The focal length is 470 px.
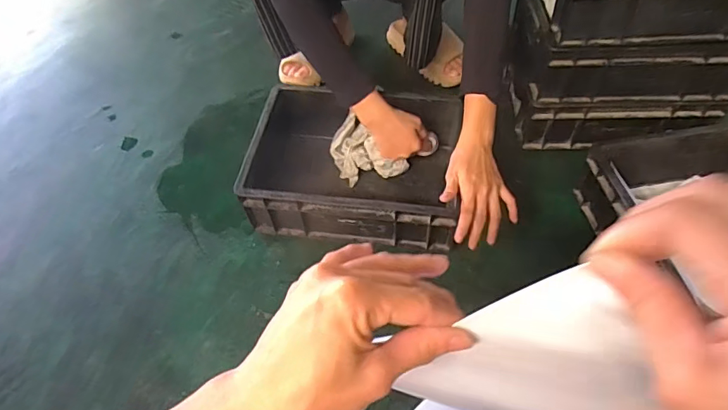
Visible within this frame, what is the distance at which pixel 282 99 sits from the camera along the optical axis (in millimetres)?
852

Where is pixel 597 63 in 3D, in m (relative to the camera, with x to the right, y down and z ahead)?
(0.360, -0.217, 0.716)

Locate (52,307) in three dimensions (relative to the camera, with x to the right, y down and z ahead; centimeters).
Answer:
(-47.8, 15.6, 72.9)

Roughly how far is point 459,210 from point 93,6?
1.338 metres

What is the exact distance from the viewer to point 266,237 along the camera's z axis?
2.665 ft

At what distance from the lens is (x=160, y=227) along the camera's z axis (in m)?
0.806

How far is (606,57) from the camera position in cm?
70.8

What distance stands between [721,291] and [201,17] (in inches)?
54.16

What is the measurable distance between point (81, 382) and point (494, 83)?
2.412 ft

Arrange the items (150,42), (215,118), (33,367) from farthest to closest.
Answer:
(150,42) > (215,118) > (33,367)

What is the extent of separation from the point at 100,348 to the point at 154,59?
0.759m

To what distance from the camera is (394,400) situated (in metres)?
0.619

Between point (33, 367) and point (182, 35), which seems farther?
point (182, 35)

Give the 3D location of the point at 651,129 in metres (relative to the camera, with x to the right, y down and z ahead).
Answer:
(0.504, -0.132, 0.811)

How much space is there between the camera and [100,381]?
26.17 inches

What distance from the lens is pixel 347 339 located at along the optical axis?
208 mm

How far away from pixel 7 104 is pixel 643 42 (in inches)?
49.95

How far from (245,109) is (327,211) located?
42.1 centimetres

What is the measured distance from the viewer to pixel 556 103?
783 millimetres

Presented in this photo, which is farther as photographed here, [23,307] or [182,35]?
[182,35]

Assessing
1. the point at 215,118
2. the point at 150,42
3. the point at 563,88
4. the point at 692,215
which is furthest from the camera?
the point at 150,42

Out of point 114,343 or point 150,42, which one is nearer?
point 114,343

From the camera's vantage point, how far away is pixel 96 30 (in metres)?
1.309
